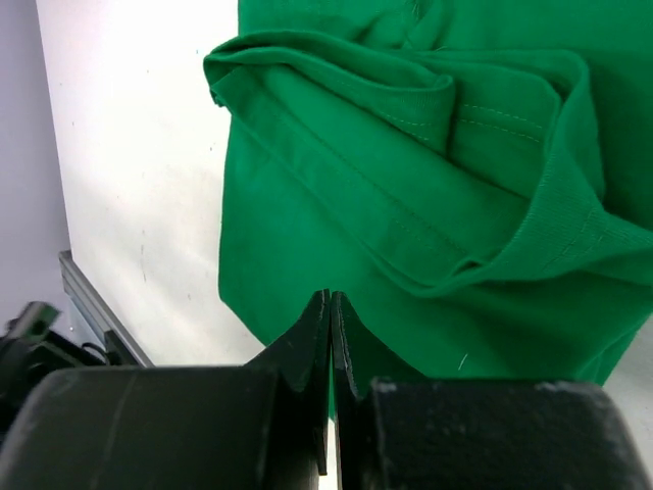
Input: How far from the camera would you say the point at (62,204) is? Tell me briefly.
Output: 0.595 m.
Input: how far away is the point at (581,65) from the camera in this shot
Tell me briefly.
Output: About 0.113 m.
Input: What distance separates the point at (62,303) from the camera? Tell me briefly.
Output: 0.671 m from the camera.
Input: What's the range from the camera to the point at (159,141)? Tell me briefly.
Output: Looks like 0.327 m.
